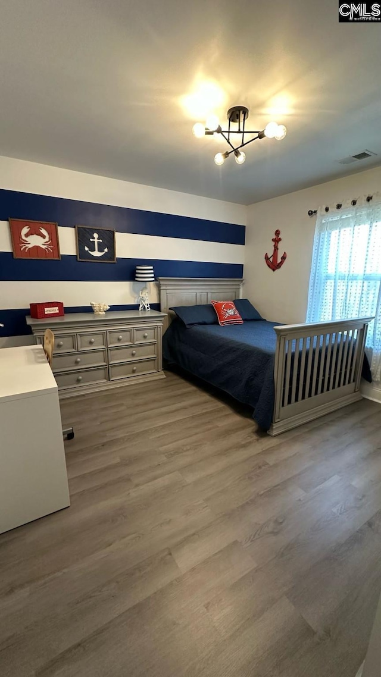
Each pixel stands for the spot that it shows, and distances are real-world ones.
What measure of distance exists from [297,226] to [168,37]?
2675mm

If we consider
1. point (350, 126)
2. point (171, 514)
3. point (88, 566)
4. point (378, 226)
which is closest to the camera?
point (88, 566)

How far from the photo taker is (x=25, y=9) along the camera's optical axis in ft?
3.85

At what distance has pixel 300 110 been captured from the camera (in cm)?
185

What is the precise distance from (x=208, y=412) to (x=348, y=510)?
1327 mm

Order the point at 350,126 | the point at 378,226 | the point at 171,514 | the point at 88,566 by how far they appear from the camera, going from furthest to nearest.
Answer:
the point at 378,226, the point at 350,126, the point at 171,514, the point at 88,566

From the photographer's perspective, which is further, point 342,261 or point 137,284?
point 137,284

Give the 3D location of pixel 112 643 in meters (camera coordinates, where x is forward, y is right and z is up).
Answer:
(0.97, -0.28, -1.09)

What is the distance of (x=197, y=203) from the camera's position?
386 centimetres

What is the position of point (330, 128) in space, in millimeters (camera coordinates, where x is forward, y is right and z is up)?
(2041, 1053, 1581)

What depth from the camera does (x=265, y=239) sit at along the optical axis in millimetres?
4023

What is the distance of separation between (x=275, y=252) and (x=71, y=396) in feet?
10.6

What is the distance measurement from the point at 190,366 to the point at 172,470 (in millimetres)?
1596

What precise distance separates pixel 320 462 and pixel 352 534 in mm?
559

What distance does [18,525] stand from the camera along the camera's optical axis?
56.2 inches

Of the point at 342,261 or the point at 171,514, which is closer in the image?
the point at 171,514

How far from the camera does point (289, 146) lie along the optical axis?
2.34 metres

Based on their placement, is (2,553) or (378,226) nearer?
(2,553)

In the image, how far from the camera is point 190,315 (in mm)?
3516

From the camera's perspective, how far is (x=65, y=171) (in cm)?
293

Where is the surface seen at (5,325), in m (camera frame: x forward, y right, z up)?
(2.86, -1.95, 0.13)

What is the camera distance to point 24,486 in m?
1.41

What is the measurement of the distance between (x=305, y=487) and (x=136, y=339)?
2.26 meters
